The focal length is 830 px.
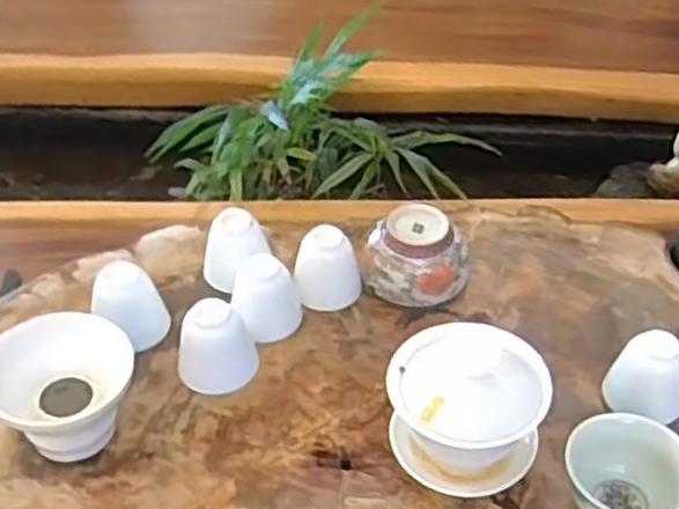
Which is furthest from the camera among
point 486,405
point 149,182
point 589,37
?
point 589,37

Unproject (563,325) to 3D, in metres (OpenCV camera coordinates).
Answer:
(0.164, 0.052, 0.592)

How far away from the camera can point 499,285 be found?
2.048 feet

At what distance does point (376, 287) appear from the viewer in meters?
0.606

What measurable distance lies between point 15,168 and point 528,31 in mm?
635

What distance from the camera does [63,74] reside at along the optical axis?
927 mm

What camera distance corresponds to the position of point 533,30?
41.43 inches

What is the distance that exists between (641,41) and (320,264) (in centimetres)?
63.5

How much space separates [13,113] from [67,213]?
288mm

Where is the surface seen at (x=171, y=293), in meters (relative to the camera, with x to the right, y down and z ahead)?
(-0.123, 0.030, 0.621)

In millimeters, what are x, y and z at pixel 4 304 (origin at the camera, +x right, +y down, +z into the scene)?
(-236, 37, 602)

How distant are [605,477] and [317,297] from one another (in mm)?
237

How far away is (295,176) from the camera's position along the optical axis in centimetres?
84.3

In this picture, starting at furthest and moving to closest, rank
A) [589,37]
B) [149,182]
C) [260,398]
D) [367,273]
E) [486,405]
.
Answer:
[589,37], [149,182], [367,273], [260,398], [486,405]

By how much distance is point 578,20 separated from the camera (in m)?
1.057

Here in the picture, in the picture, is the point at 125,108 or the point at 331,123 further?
the point at 125,108

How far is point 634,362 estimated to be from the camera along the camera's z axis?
514 mm

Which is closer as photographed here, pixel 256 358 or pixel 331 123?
pixel 256 358

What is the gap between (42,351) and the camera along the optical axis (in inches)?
19.72

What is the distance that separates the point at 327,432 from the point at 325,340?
77 millimetres

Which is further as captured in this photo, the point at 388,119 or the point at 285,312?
the point at 388,119

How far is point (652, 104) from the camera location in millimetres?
915

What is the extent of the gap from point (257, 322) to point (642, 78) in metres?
0.568
